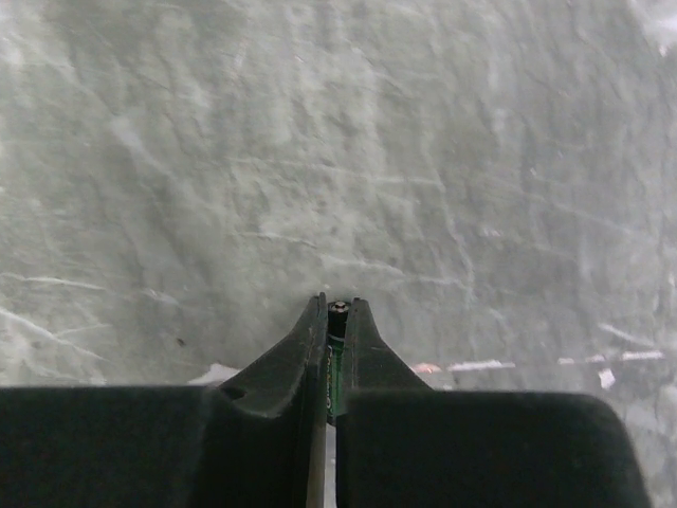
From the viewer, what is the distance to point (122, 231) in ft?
0.48

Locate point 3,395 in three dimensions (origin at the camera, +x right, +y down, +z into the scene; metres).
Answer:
(-0.024, 0.010, 0.034)

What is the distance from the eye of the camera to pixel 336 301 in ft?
0.50

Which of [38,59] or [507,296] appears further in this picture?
[507,296]

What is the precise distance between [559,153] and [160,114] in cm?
12.4

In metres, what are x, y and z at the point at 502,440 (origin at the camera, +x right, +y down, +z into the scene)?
(0.011, 0.013, 0.031)

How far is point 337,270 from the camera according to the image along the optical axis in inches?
5.95

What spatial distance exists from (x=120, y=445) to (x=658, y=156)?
0.17 m

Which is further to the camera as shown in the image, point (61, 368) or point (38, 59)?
point (61, 368)

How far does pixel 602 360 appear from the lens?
16.4 cm

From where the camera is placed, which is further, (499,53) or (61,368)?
(61,368)

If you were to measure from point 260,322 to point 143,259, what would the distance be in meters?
0.04

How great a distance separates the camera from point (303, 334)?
0.357 feet

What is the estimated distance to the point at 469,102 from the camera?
139 mm

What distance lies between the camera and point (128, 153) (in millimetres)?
139

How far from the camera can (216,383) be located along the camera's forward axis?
0.16m

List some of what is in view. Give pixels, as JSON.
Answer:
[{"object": "dark green battery", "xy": [334, 355]}]

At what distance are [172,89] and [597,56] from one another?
129mm
